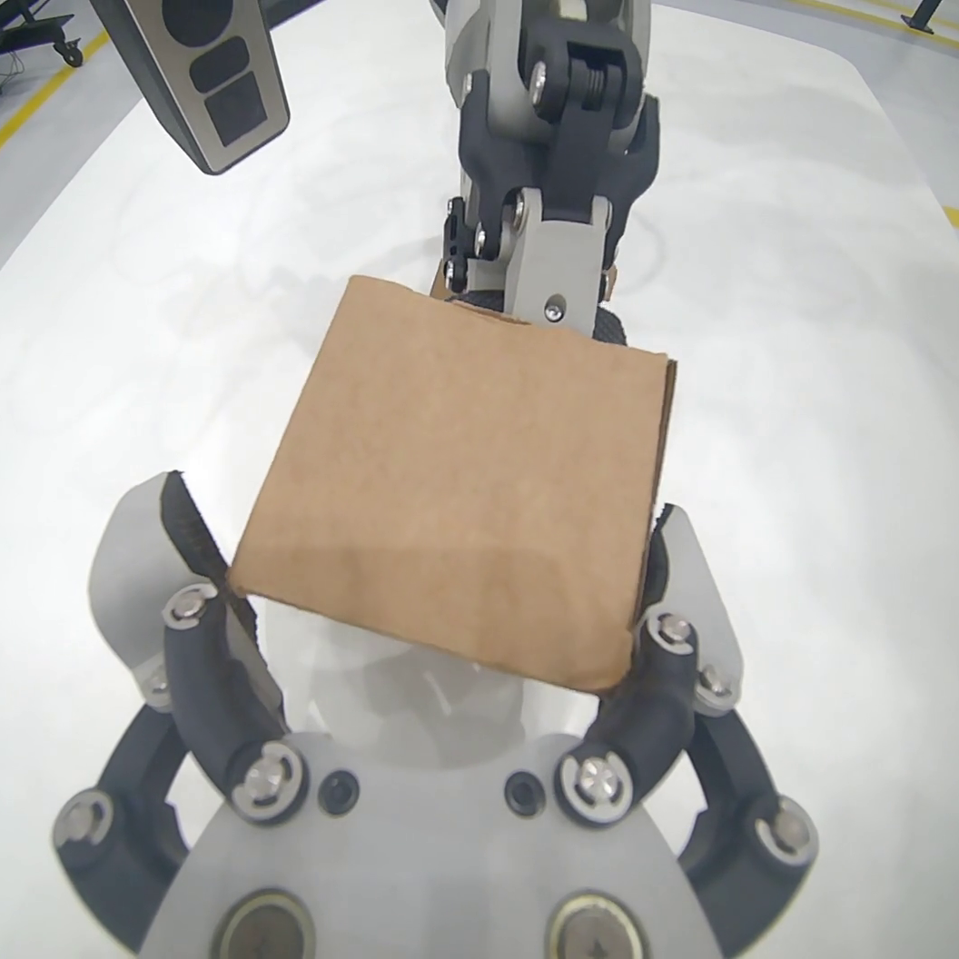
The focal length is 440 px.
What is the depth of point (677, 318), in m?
0.22
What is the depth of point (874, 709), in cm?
15.0
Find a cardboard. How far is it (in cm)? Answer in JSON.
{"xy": [461, 484], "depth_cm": 9.2}
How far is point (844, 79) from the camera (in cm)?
35.2
